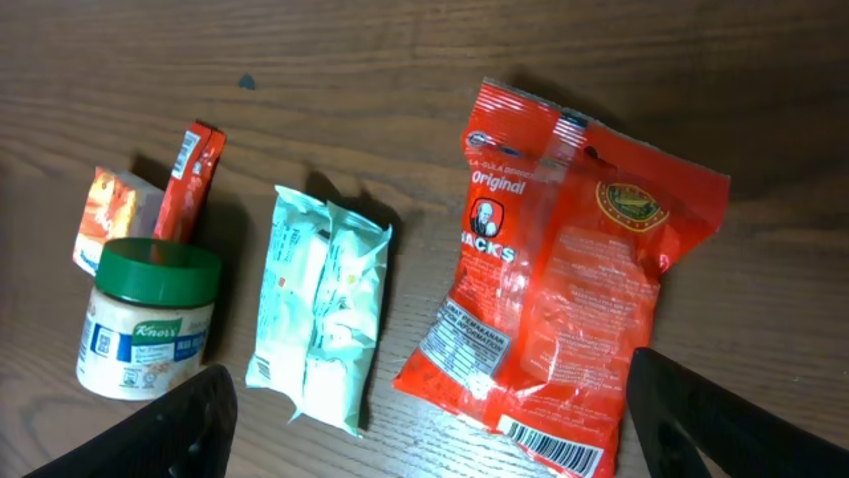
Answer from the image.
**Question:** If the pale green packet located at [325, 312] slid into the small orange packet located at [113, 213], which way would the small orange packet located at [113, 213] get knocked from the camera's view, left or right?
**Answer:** left

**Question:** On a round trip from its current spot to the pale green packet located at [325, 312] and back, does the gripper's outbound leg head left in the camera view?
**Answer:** yes

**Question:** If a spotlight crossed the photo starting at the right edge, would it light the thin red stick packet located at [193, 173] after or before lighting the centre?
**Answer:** after

